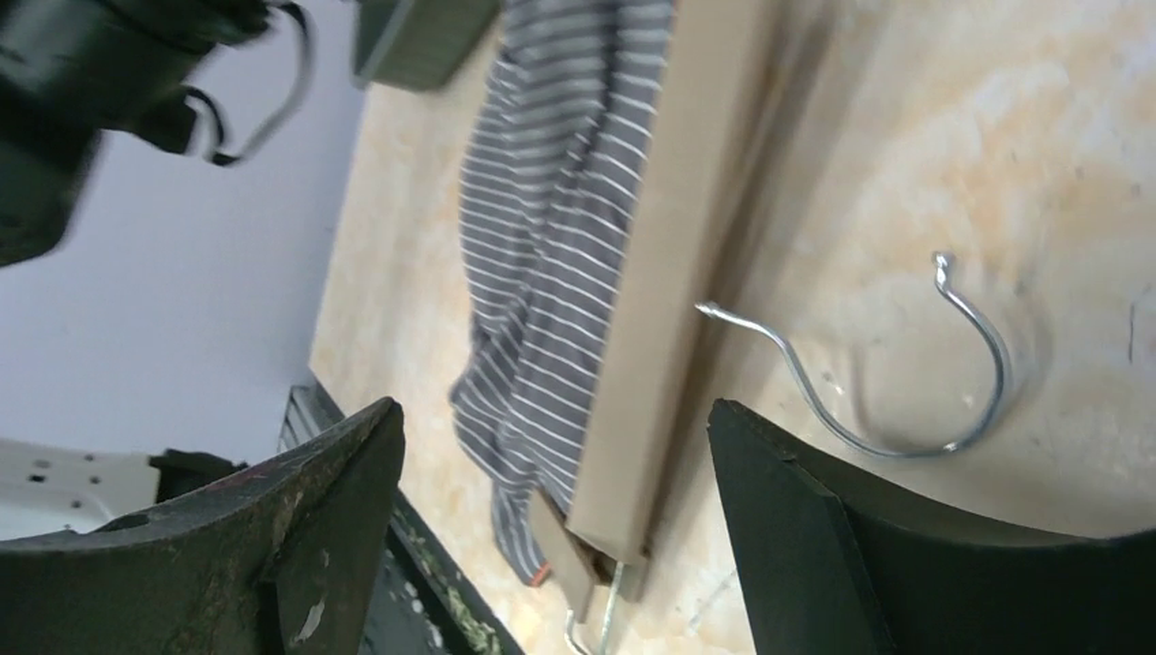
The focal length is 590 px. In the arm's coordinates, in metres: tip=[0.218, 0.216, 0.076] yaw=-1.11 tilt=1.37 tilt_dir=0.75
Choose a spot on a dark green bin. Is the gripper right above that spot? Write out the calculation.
Dark green bin: at (419, 34)
Spot straight below the gripper: (745, 441)
Offset right in the image ≈ -0.191 m
Offset up in the image ≈ 0.296 m
Image right, in the arm's axes = (cos(yaw), sin(yaw)) = (cos(-1.11), sin(-1.11)) = (0.445, -0.896)
Image up, in the arm's axes = (-sin(yaw), cos(yaw)) = (0.896, 0.445)
Move = offset right × image right + offset up × image up = -0.191 × (0.445, -0.896) + 0.296 × (0.896, 0.445) = (0.180, 0.303) m
Target = tip + move = (0.218, 0.216) + (0.180, 0.303) = (0.398, 0.519) m
Length of the move = √(0.180² + 0.303²) = 0.352 m
Lined up (within 0.02 m)? 0.352 ≥ 0.02, so no
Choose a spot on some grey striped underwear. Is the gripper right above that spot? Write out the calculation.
Grey striped underwear: at (555, 156)
Spot straight below the gripper: (745, 441)
Offset right in the image ≈ -0.031 m
Offset up in the image ≈ 0.104 m
Image right, in the arm's axes = (cos(yaw), sin(yaw)) = (cos(-1.11), sin(-1.11)) = (0.445, -0.896)
Image up, in the arm's axes = (-sin(yaw), cos(yaw)) = (0.896, 0.445)
Move = offset right × image right + offset up × image up = -0.031 × (0.445, -0.896) + 0.104 × (0.896, 0.445) = (0.079, 0.074) m
Target = tip + move = (0.218, 0.216) + (0.079, 0.074) = (0.297, 0.290) m
Length of the move = √(0.079² + 0.074²) = 0.108 m
Lined up (within 0.02 m)? 0.108 ≥ 0.02, so no
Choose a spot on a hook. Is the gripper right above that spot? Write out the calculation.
Hook: at (941, 258)
Spot straight below the gripper: (745, 441)
Offset right in the image ≈ 0.068 m
Offset up in the image ≈ 0.036 m
Image right, in the arm's axes = (cos(yaw), sin(yaw)) = (cos(-1.11), sin(-1.11)) = (0.445, -0.896)
Image up, in the arm's axes = (-sin(yaw), cos(yaw)) = (0.896, 0.445)
Move = offset right × image right + offset up × image up = 0.068 × (0.445, -0.896) + 0.036 × (0.896, 0.445) = (0.063, -0.045) m
Target = tip + move = (0.218, 0.216) + (0.063, -0.045) = (0.281, 0.171) m
Length of the move = √(0.063² + (-0.045)²) = 0.077 m
Lined up (within 0.02 m)? 0.077 ≥ 0.02, so no
